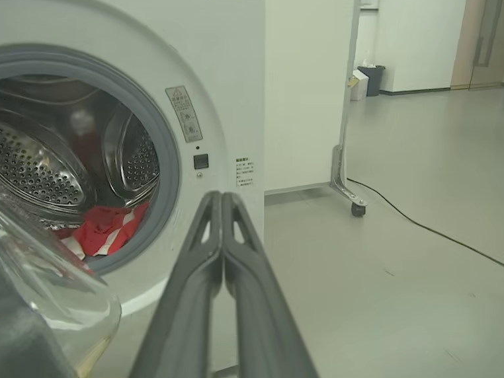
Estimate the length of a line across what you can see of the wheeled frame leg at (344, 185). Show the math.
Physical size ≈ 21.9 cm
Edge pixels: (333, 158), (357, 216)
Size in pixels = √((357 - 333)² + (216 - 158)²) = 63 px
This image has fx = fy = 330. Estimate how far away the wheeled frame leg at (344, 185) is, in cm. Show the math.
Depth = focal length · physical size / size in pixels = 330 · 21.9 / 63 = 114.7 cm
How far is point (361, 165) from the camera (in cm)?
150.0
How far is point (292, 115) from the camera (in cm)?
107.5
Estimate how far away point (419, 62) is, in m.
2.892
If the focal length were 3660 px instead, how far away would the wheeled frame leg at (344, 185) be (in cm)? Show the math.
Depth = focal length · physical size / size in pixels = 3660 · 21.9 / 63 = 1272.3 cm
